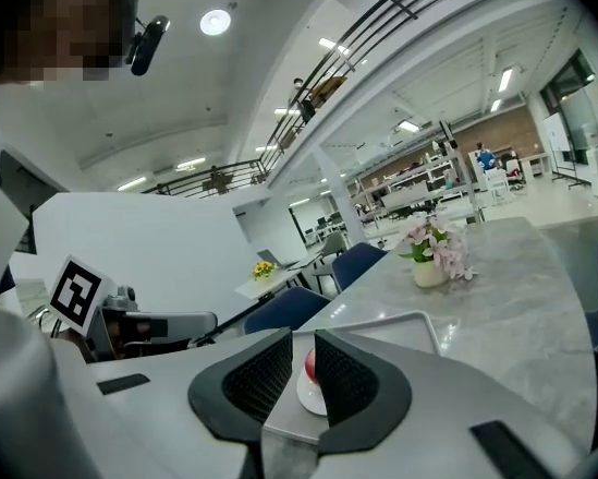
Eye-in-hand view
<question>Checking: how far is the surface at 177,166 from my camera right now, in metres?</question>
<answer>Roughly 4.987 metres.</answer>
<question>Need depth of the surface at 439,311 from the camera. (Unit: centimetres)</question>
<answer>Estimated at 25.7 centimetres.</answer>
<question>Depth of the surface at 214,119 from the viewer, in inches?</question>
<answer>About 163.8 inches from the camera.</answer>
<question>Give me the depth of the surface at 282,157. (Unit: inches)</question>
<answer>143.6 inches from the camera.</answer>
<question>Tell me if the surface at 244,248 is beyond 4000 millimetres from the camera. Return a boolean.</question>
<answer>False</answer>
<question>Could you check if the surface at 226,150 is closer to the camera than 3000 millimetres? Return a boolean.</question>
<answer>False</answer>
